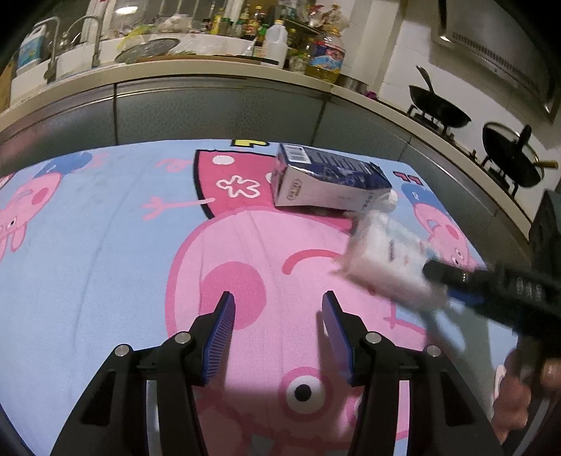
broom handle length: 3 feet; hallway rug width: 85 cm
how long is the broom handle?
the broom handle is 3 feet long.
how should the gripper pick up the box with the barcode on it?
grip it gently across its narrow sides so the box doesn't get crushed.
The spot at pixel (221, 223) to the spot at pixel (141, 250), how far (cm)?
6.9
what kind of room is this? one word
kitchen
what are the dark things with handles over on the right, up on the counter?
black pans
How far does the spot at (326, 181) sit from the grey cabinets at (210, 112) (cm)?
53.1
the grey cabinets at (210, 112) vs the spot at (326, 181), which is further away
grey cabinets
